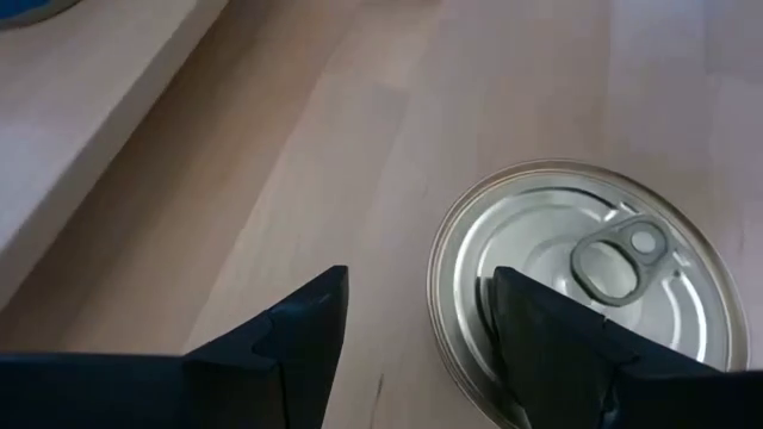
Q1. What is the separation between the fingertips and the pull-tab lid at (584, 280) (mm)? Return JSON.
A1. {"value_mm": 45}

